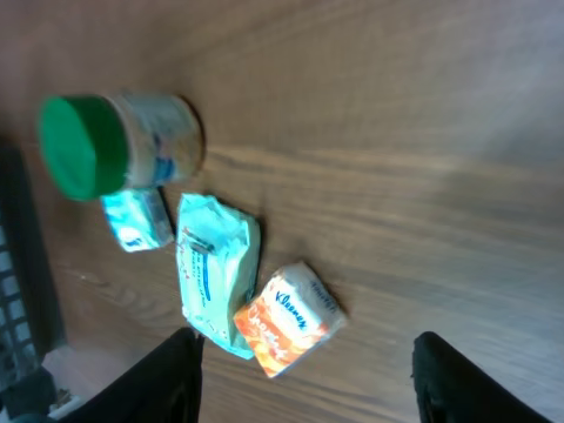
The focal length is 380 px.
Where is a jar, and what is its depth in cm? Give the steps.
Pixel: (121, 140)
Edges: (41, 150), (200, 142)
Apparent size = sqrt((200 - 41)^2 + (150 - 142)^2) = 159 px
Physical size: about 10.4 cm
Distance from the camera = focal length * physical size / apparent size = 380 * 10.4 / 159 = 24.9 cm
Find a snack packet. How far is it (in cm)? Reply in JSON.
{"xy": [217, 230], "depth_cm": 27.1}
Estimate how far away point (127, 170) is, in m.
0.240
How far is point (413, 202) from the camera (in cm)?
20.3
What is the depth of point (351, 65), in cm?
20.3
